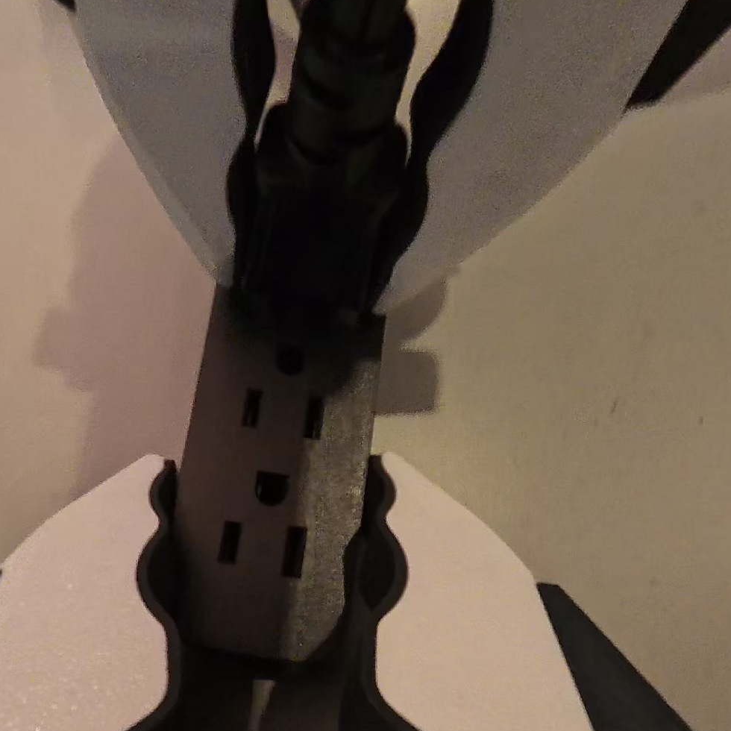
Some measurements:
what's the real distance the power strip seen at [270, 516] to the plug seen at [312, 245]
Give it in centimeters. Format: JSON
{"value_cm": 5.2}
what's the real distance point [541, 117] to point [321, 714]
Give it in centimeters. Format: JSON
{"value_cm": 11.7}
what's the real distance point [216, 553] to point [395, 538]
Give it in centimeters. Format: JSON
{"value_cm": 3.8}
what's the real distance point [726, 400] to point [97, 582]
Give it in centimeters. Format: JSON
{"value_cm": 16.0}
